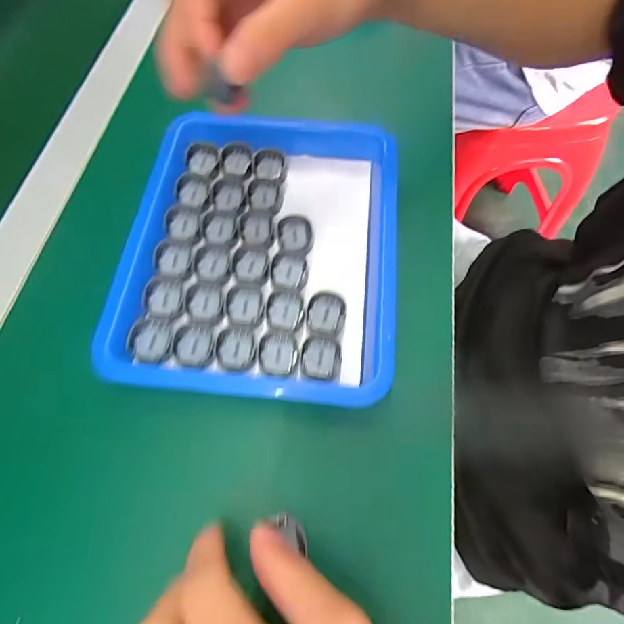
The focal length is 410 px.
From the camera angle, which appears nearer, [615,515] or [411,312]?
[615,515]

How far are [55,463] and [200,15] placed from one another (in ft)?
1.088

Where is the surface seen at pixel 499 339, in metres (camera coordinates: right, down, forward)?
(0.172, 0.025, 0.377)

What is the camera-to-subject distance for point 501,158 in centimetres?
78.7

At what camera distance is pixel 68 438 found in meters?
0.344

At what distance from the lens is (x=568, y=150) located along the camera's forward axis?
0.775 meters

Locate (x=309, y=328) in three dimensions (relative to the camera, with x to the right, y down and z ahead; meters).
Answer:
(-0.001, 0.010, 0.260)

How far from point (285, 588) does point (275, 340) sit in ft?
0.432

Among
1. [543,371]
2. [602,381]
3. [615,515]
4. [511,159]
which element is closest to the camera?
[615,515]

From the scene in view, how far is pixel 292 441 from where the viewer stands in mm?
291

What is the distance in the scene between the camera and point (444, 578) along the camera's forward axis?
22.3 cm

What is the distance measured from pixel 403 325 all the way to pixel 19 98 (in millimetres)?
1212

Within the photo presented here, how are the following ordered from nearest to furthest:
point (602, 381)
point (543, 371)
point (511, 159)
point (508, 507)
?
point (602, 381)
point (543, 371)
point (508, 507)
point (511, 159)

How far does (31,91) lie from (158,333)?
1.118 meters

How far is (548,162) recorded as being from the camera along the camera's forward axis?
0.798 meters

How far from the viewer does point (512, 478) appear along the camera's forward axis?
0.322 meters

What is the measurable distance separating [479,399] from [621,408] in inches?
5.48

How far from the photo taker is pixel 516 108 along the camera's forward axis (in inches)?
25.96

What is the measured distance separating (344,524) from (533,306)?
10.10 inches

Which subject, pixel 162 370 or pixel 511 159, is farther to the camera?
pixel 511 159

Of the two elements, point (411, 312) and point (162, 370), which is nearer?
point (162, 370)

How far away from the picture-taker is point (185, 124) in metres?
0.309

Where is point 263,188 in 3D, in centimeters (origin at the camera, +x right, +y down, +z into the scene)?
(-3.7, -9.3, 31.0)
